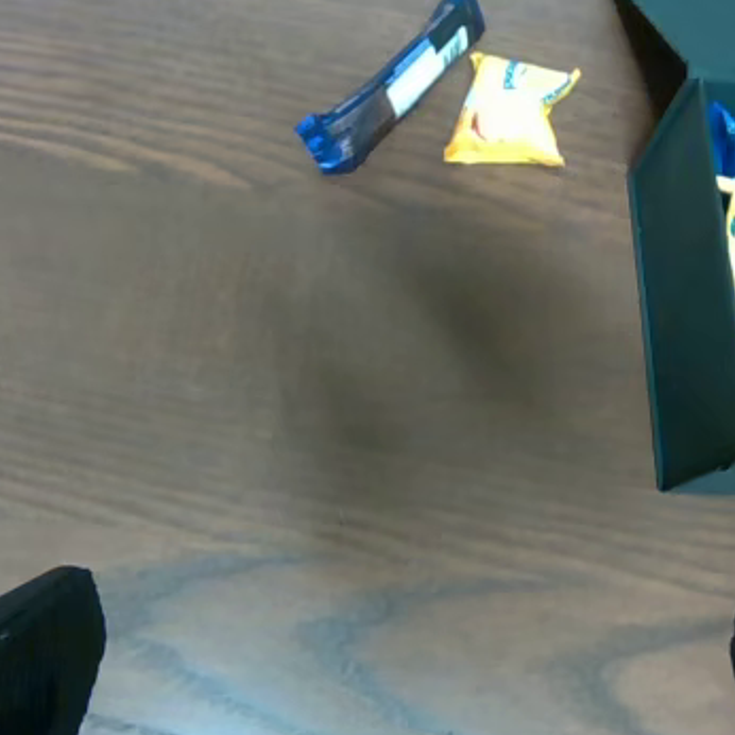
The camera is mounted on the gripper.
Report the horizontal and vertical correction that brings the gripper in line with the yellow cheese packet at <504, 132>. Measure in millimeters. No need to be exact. Right: 48 millimetres / up: 22 millimetres.
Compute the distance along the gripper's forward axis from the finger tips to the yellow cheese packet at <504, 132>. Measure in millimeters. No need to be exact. 311 millimetres.
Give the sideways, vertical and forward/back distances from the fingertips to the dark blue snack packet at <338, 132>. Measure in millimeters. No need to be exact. Left: 38 millimetres / up: 23 millimetres / forward: 299 millimetres.
